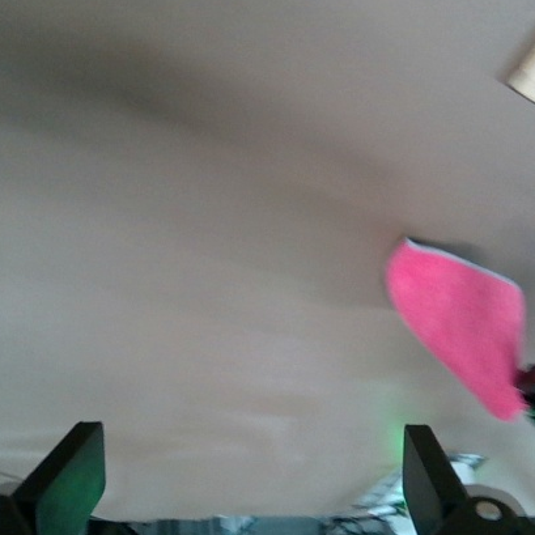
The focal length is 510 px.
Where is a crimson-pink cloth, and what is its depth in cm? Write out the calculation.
Location: (459, 308)
Edge pixels: (435, 353), (509, 280)
Size in the image = sqrt((509 - 435)**2 + (353 - 280)**2) = 104 px
Real size ~ 12.7 cm
Distance = focal length * real size / size in the image = 510 * 12.7 / 104 = 62.3 cm
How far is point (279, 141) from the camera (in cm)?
44.1
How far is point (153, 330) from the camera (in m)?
0.560
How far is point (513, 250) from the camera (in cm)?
61.6
